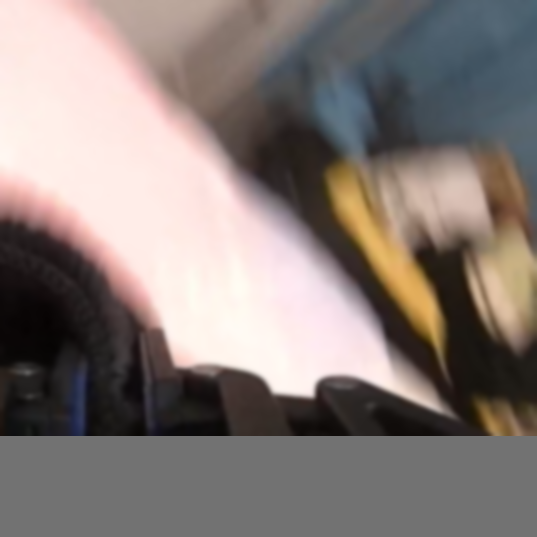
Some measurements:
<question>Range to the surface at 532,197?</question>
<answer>56.9 inches</answer>
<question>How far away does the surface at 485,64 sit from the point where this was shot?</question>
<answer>51.7 inches</answer>
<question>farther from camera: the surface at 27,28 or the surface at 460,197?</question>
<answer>the surface at 460,197</answer>
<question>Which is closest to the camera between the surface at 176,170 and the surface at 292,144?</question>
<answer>the surface at 176,170</answer>
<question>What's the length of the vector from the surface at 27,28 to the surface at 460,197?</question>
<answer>37.5 inches</answer>
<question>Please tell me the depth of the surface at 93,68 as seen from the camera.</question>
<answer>14.9 inches</answer>
